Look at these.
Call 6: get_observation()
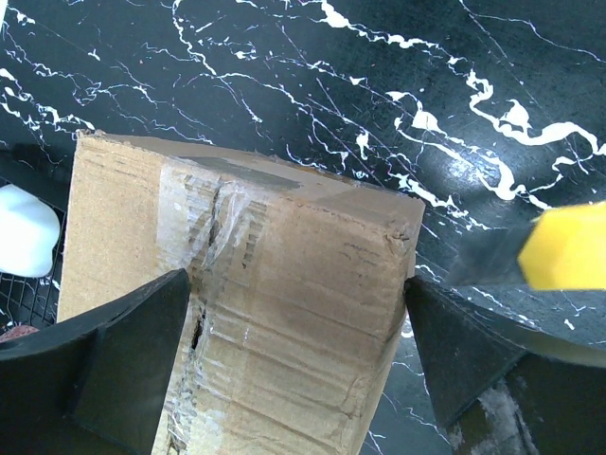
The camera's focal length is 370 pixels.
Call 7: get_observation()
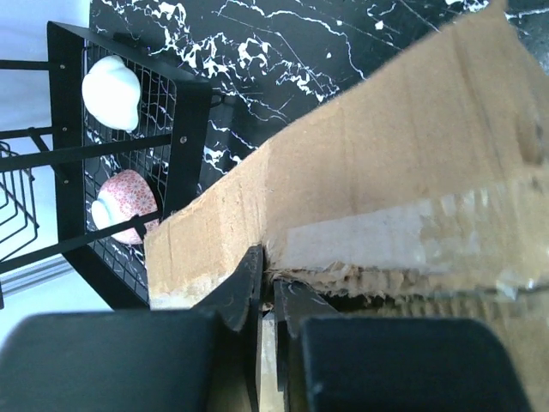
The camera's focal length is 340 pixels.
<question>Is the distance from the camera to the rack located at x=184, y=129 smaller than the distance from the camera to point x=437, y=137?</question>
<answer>nope</answer>
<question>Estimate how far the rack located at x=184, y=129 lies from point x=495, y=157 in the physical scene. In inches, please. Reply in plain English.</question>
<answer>About 13.1 in.</answer>
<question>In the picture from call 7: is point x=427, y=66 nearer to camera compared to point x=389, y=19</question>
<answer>yep</answer>
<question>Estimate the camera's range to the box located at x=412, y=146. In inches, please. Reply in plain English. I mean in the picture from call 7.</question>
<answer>Roughly 3.5 in.</answer>
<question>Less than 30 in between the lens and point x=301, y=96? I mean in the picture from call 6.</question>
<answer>yep</answer>
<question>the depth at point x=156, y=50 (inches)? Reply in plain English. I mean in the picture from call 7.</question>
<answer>Roughly 17.2 in.</answer>
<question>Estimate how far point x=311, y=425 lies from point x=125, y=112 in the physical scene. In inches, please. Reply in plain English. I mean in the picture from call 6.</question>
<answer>Looks like 13.6 in.</answer>
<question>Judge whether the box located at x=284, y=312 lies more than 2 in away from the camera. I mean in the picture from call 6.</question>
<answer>yep</answer>
